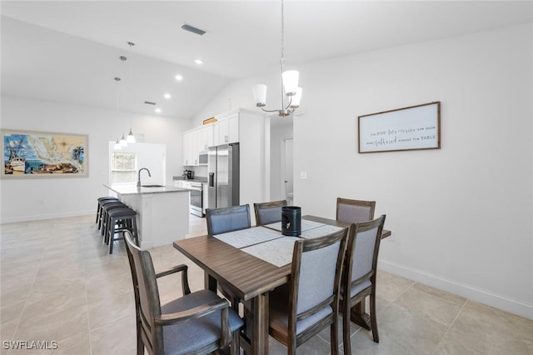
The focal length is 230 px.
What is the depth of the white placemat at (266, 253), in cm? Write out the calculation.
Edges: (246, 253), (298, 237)
Actual span ≈ 36.3 cm
Apparent span = √((298 - 246)² + (253 - 237)²) = 54 px
Depth = focal length × actual span / apparent span = 230 × 36.3 / 54 = 154.6 cm
